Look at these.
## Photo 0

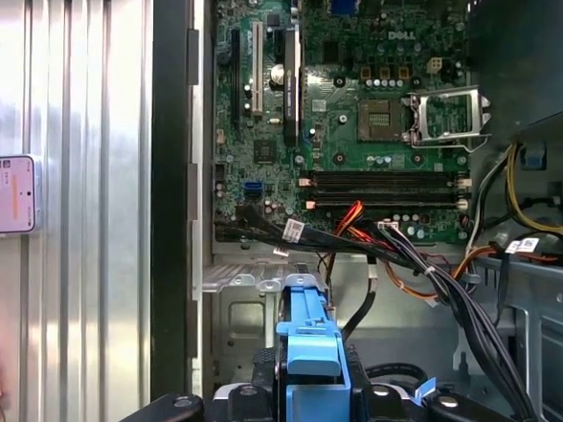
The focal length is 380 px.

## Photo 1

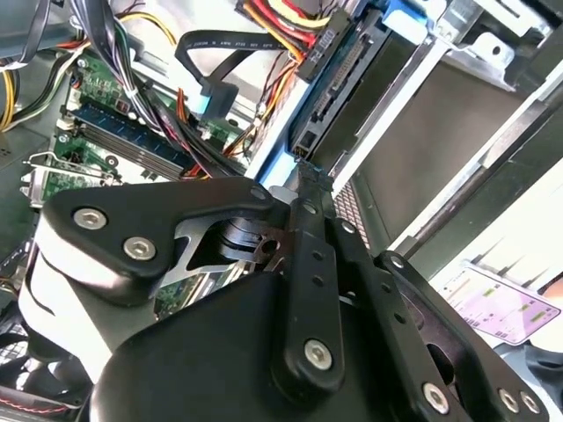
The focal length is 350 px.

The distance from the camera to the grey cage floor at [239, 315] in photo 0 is 37.3 cm.
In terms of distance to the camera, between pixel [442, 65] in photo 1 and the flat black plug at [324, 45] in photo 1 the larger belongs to pixel [442, 65] in photo 1.
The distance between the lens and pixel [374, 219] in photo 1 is 24.6 cm.
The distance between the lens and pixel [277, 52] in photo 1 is 27.8 cm.
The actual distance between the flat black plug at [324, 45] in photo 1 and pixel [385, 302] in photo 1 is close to 8.0 cm.
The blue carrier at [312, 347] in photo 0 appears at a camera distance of 12.7 cm.
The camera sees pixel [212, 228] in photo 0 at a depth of 36.2 cm.
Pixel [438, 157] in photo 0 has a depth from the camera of 36.4 cm.
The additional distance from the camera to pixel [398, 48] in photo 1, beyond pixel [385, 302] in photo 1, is 5.4 cm.
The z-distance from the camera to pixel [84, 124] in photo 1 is 29.4 cm.
